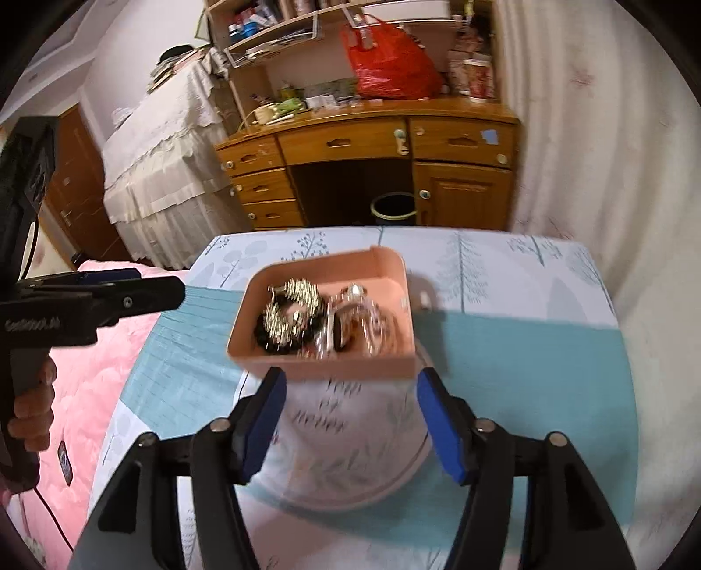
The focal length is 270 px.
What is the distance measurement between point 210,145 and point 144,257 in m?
1.410

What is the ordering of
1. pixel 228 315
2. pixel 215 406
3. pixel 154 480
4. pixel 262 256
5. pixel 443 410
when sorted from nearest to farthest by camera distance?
pixel 154 480 < pixel 443 410 < pixel 215 406 < pixel 228 315 < pixel 262 256

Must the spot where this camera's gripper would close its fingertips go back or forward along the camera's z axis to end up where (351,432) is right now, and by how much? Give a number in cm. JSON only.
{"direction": "forward", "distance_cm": 8.4}

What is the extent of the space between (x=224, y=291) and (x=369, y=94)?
914mm

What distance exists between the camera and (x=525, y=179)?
57.0cm

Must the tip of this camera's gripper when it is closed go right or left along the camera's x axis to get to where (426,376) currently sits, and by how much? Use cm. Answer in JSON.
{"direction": "right", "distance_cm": 3.2}

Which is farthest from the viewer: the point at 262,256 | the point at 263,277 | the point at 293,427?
the point at 262,256

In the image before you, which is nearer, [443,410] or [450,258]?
[443,410]

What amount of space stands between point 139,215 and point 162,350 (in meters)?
1.621

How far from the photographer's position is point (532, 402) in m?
0.189

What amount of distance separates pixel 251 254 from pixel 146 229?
5.302ft

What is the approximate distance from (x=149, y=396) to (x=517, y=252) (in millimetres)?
532

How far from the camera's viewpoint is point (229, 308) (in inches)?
13.41

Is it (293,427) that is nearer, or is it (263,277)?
(293,427)

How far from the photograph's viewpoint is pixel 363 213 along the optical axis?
1521mm

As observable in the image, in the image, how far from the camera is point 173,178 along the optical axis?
3.321 ft

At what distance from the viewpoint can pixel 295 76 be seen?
3.364 ft

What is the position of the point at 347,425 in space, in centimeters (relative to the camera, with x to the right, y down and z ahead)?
(-0.4, 10.8, 21.7)

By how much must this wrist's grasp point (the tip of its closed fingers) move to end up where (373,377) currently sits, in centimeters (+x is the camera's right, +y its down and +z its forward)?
(1.9, 3.2, 10.7)

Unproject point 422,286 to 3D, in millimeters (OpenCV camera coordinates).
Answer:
(81, -18, 298)

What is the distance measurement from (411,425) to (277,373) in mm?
142

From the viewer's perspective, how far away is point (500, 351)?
0.228 m

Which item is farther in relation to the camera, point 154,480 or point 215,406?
point 215,406

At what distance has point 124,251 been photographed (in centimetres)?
223.3

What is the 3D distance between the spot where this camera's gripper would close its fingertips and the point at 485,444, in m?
0.074

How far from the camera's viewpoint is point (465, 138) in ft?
2.130

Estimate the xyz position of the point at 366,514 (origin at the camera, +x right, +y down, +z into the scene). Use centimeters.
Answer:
(1.2, 16.9, 16.4)
